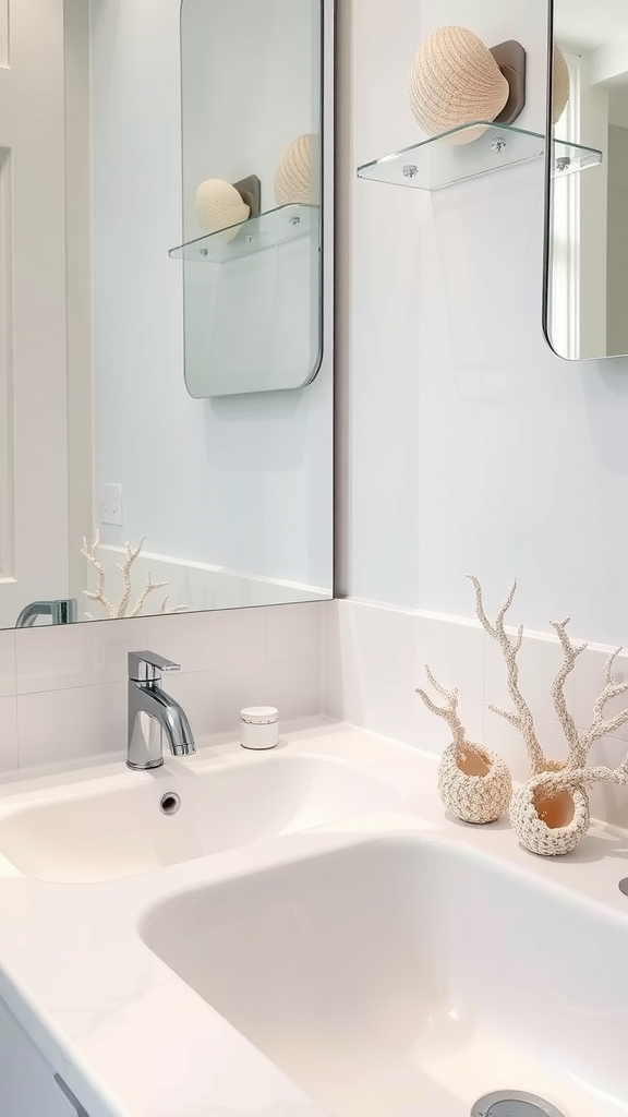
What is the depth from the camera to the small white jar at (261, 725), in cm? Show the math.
Opposite edges: (259, 706), (259, 751)
Actual span across the view: about 6.4 cm
Apparent span = 751 - 706 = 45 px
Focal length: about 940 px
Distance from the camera = focal length * actual span / apparent span = 940 * 6.4 / 45 = 133.7 cm
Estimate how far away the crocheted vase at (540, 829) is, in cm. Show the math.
Opposite edges: (549, 773), (549, 857)
Actual span across the view: about 9.0 cm
Apparent span = 857 - 773 = 84 px
Distance from the camera = focal length * actual span / apparent span = 940 * 9.0 / 84 = 100.7 cm
